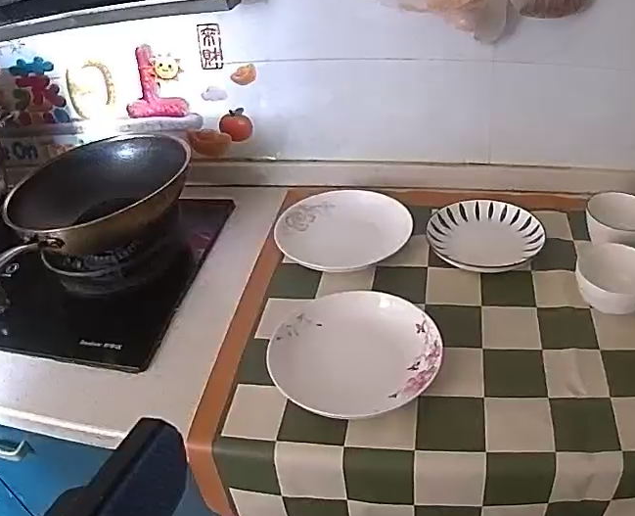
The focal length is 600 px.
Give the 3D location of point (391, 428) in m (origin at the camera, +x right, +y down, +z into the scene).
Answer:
(0.077, 0.185, 0.629)

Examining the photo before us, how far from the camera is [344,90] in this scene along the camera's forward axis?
3.154 ft

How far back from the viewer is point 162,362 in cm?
74.7

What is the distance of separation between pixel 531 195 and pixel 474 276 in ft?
0.813

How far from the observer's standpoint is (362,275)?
84.9cm

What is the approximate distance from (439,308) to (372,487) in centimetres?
26.5

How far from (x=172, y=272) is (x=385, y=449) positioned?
44.4cm

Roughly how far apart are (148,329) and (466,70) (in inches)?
24.24

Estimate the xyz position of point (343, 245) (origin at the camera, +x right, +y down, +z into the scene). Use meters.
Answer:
(0.040, -0.019, 0.915)

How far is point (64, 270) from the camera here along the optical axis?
84.1 centimetres

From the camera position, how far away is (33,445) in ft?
2.410

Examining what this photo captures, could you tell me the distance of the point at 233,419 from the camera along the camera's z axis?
664 millimetres

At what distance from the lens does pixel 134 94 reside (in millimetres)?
1039

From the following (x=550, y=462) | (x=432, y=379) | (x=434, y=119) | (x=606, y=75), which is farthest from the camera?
(x=434, y=119)

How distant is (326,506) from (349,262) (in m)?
0.364

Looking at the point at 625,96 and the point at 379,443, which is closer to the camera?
the point at 379,443

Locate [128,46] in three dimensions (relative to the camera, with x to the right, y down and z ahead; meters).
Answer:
(-0.347, -0.365, 0.983)

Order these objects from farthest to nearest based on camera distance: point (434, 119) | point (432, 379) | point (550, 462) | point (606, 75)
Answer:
point (434, 119) > point (606, 75) > point (432, 379) > point (550, 462)

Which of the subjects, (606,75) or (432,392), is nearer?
(432,392)

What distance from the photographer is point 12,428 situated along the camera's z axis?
2.375ft

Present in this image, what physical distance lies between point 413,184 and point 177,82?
0.456 meters

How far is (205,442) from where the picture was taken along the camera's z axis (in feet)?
2.100

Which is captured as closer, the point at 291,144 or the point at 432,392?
the point at 432,392
